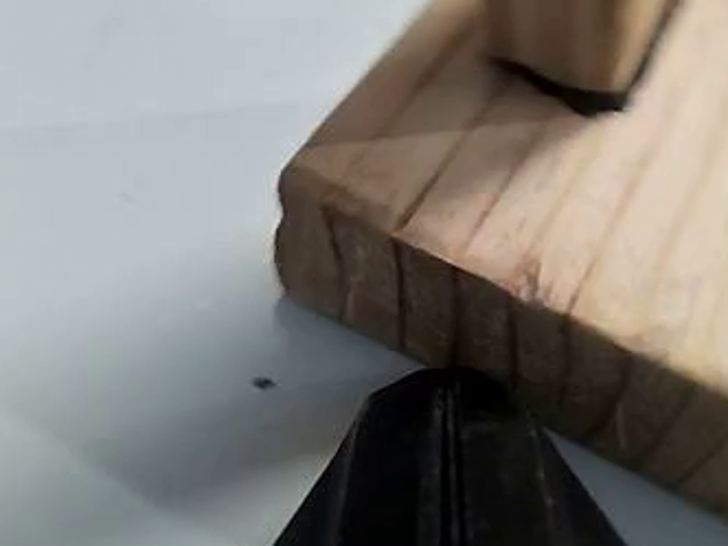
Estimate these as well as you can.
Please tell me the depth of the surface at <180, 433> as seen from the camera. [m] 0.088m
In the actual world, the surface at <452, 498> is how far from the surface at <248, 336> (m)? 0.041m
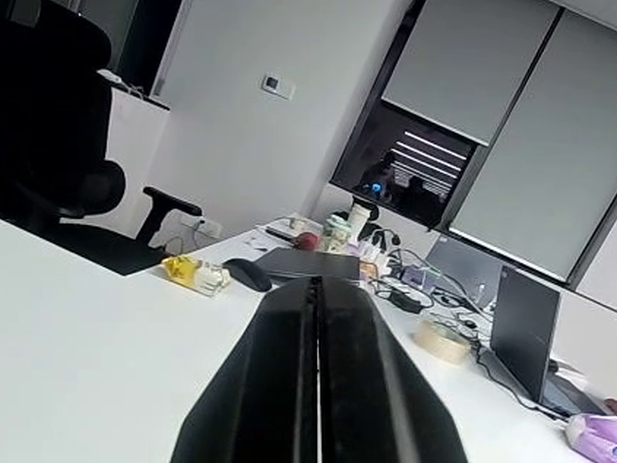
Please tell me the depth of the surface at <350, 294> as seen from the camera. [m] 0.084m
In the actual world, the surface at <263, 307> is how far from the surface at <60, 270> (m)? 0.545m
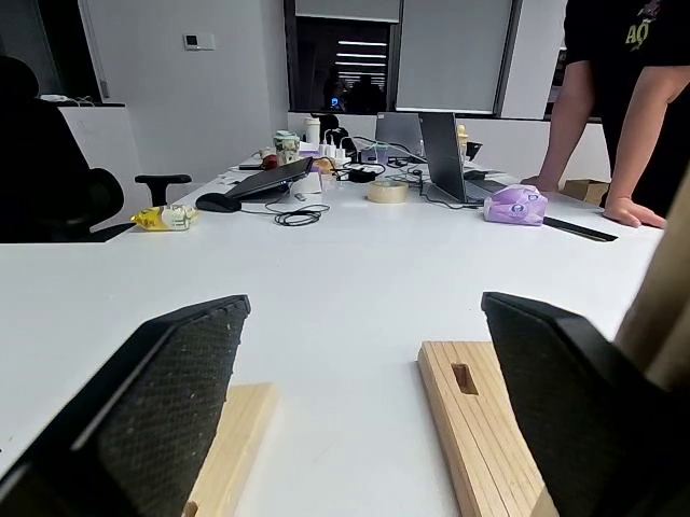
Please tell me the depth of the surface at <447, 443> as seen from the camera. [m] 0.225m
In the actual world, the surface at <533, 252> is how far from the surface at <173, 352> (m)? 0.634m
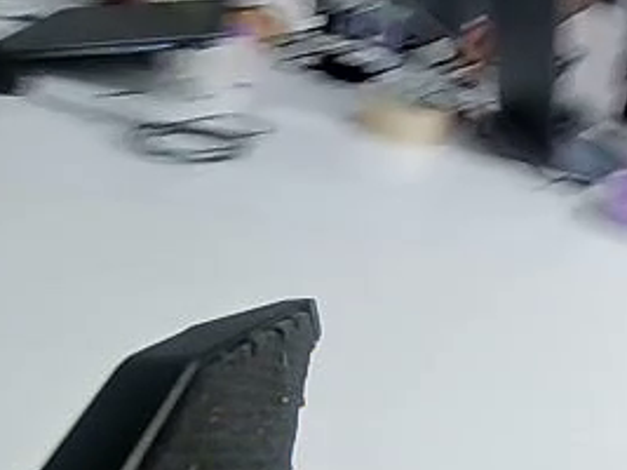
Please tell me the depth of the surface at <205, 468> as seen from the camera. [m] 0.073m
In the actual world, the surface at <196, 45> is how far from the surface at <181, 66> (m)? 0.105m
